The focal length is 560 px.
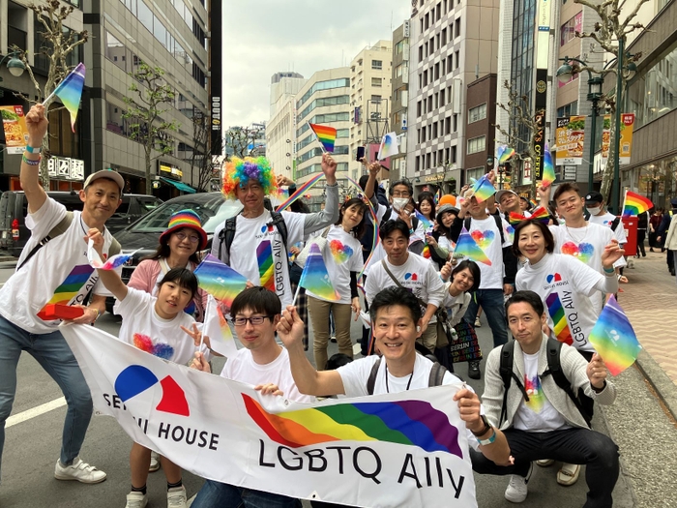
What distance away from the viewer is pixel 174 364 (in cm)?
298

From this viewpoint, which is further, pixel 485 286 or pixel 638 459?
pixel 485 286

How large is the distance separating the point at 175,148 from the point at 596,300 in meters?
46.1

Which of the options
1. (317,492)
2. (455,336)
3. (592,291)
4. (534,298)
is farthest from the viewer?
(455,336)

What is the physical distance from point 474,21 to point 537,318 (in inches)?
2247

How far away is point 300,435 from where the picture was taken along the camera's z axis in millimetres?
2695

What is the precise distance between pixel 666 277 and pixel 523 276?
1120cm

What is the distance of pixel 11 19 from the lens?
24.1m

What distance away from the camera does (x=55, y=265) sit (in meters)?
3.21

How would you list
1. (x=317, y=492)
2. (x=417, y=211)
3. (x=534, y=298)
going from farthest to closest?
(x=417, y=211)
(x=534, y=298)
(x=317, y=492)

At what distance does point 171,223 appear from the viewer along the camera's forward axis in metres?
4.07

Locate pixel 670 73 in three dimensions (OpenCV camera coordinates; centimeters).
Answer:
(1143, -622, 1930)

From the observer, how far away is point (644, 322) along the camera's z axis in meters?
8.19

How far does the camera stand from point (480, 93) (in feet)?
171

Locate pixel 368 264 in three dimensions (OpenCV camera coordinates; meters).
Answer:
(0.32, 0.11, 5.85)

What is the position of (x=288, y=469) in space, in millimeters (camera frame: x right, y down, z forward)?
(-240, 1041, 2705)

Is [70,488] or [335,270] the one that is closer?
[70,488]

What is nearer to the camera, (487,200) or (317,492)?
(317,492)

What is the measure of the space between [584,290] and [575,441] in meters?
1.46

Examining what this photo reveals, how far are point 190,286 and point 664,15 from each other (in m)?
21.5

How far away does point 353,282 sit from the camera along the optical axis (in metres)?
5.84

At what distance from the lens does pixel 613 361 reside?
2.61 meters

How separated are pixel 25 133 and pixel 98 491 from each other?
214 centimetres
